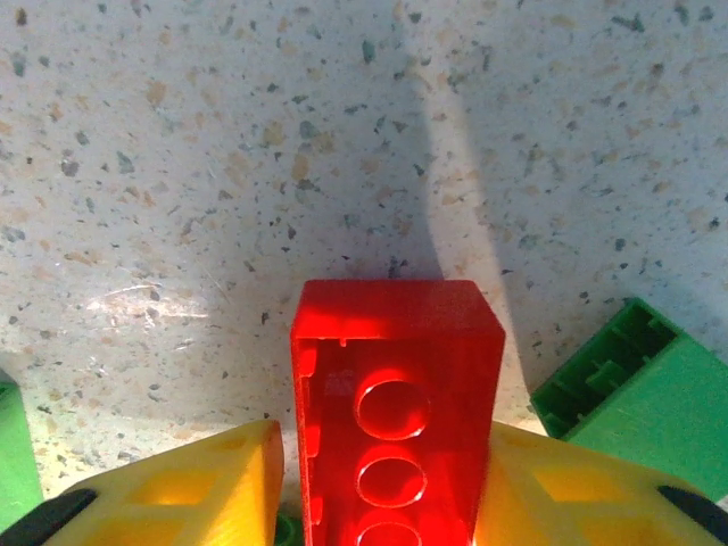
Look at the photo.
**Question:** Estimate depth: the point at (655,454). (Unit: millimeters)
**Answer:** approximately 86 millimeters

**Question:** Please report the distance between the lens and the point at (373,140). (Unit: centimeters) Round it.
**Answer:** approximately 8 centimeters

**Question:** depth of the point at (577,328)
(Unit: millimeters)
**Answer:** approximately 92 millimeters

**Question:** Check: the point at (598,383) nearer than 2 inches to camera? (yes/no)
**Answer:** no

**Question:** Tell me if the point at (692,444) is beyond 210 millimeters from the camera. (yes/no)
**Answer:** no

